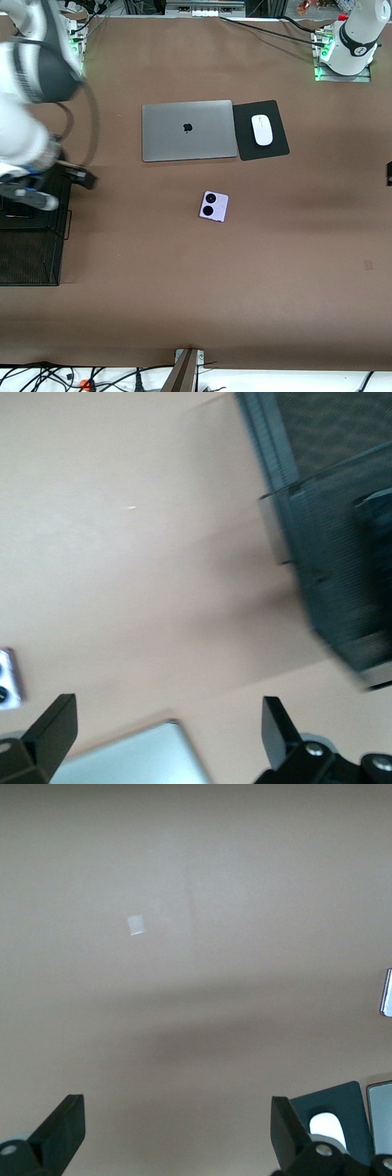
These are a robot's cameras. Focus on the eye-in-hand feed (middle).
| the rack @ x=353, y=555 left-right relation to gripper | Right |
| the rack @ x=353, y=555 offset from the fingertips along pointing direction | 127 mm |
